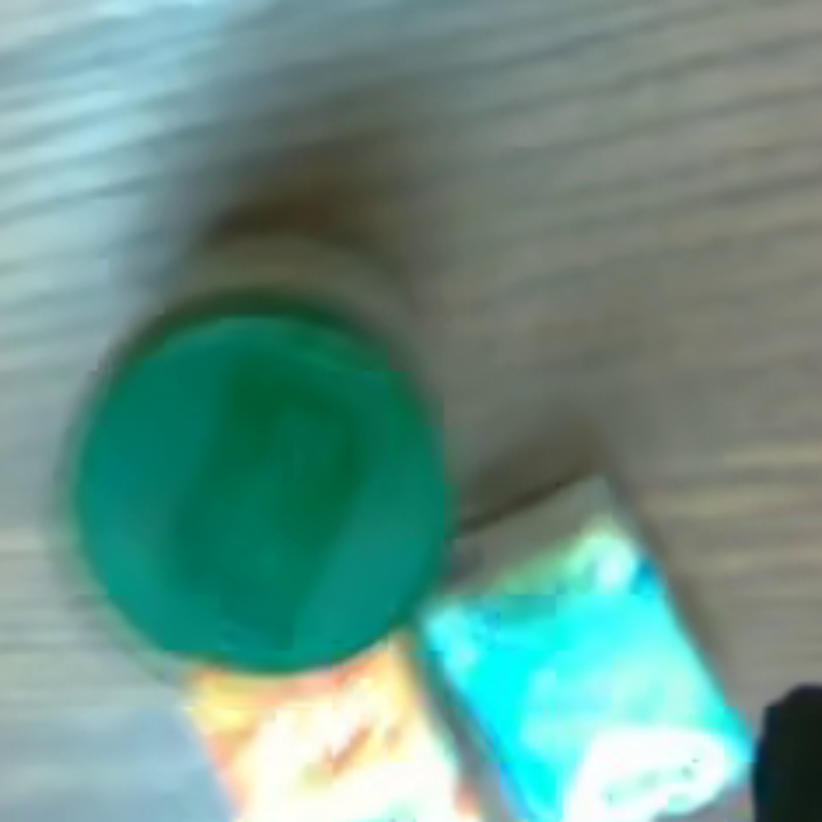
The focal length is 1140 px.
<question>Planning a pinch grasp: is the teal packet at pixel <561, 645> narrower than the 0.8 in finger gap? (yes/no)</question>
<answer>no</answer>
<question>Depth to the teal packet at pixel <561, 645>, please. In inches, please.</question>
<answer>Roughly 9.6 in from the viewpoint.</answer>
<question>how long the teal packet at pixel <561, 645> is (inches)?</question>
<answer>Maybe 2.9 in.</answer>
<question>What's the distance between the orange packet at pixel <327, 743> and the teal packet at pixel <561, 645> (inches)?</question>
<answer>I get 2.2 in.</answer>
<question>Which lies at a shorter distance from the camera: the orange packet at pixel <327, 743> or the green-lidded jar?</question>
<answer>The green-lidded jar is in front.</answer>
